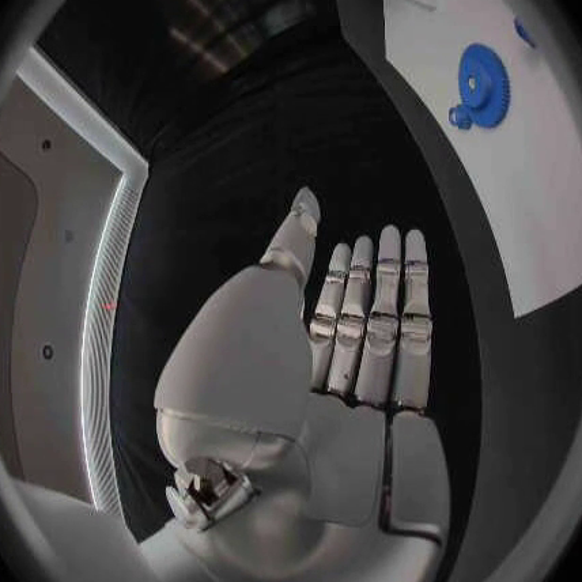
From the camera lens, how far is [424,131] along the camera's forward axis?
0.19 meters

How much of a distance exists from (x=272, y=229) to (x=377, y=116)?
709mm

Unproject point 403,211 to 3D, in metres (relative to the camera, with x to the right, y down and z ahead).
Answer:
(0.425, -0.238, 0.600)

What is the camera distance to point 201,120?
1.16m

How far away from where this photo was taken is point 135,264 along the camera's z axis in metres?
1.08

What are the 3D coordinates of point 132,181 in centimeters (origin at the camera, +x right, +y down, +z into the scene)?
(-146.4, -80.6, 121.2)

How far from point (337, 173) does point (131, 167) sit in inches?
72.56

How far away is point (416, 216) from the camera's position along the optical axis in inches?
22.76

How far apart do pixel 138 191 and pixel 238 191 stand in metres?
1.26

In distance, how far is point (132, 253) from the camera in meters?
1.13

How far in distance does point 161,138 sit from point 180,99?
0.41 metres

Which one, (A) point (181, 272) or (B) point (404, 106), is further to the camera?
(A) point (181, 272)

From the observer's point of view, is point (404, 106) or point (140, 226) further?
point (140, 226)

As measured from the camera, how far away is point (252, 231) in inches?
30.88

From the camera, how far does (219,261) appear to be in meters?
0.81

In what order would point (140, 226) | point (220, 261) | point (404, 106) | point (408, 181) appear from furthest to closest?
point (140, 226) → point (220, 261) → point (408, 181) → point (404, 106)

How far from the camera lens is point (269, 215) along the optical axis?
2.534 ft

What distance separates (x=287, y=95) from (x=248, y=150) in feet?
1.37

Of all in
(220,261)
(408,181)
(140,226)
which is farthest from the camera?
(140,226)

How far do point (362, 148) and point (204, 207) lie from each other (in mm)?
847

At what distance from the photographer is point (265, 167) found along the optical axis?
840mm

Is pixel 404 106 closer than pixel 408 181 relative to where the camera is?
Yes

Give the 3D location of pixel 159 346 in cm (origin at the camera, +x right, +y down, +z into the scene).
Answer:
(-71.5, 24.6, 84.2)
